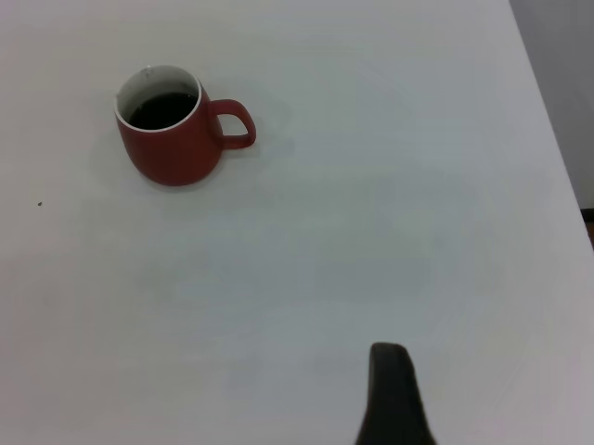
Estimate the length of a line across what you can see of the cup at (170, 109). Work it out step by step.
Actual size ≈ 11.3 cm
Edges: (143, 69), (212, 170)
Size in the image = √((212 − 143)² + (170 − 69)²) = 122 px
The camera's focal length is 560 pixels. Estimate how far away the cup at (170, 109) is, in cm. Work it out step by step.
Depth = focal length × actual size ÷ size in the image = 560 × 11.3 ÷ 122 = 51.9 cm
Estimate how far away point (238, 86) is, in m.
0.64
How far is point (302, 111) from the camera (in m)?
0.62
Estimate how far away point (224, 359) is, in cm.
48.9
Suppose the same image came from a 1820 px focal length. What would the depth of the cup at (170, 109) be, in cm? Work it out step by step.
Depth = focal length × actual size ÷ size in the image = 1820 × 11.3 ÷ 122 = 168.6 cm
